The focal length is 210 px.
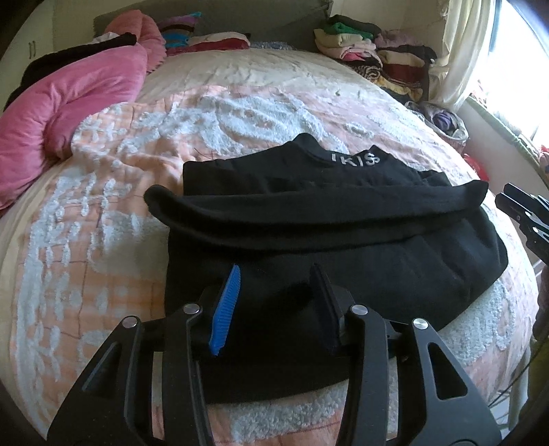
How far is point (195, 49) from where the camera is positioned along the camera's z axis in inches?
40.37

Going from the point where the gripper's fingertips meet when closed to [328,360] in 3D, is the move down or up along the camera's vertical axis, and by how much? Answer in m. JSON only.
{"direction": "down", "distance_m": 0.051}

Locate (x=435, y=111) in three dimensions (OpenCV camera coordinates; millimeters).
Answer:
(1190, -790, 1068)

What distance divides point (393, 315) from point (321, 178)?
15.8 cm

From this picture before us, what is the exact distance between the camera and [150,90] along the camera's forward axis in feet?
1.557

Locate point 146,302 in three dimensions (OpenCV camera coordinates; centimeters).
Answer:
(-9.9, 6.5, 13.4)

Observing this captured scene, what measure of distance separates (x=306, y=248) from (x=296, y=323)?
0.191ft

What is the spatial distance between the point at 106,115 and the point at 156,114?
0.112 m

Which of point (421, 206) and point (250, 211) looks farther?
point (421, 206)

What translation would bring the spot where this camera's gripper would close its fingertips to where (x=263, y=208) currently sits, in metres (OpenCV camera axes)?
(-0.007, -0.043, 0.030)

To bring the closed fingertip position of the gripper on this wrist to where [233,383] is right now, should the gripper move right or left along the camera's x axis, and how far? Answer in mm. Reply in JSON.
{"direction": "left", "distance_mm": 24}

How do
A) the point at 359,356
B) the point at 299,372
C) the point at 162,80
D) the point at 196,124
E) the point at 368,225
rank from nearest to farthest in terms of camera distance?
the point at 359,356 < the point at 299,372 < the point at 368,225 < the point at 196,124 < the point at 162,80

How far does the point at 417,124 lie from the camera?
19.62 inches

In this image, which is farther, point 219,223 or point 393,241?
point 393,241

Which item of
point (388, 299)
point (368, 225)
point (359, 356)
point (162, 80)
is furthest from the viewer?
point (162, 80)

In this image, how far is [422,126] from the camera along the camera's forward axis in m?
0.498

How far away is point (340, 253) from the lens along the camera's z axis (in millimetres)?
159

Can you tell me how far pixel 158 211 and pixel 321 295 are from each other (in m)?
0.116

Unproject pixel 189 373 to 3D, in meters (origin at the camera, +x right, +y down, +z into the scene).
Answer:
(-0.023, 0.043, 0.044)

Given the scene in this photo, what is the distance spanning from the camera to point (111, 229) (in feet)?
0.539

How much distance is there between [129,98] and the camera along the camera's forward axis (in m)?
0.354

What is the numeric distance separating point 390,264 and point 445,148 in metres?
0.532

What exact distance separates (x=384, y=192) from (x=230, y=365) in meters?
0.199

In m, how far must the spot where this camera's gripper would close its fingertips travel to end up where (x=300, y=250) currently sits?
0.034

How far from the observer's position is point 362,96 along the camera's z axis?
1.946ft

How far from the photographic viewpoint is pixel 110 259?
147mm

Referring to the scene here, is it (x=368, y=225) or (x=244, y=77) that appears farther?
(x=244, y=77)
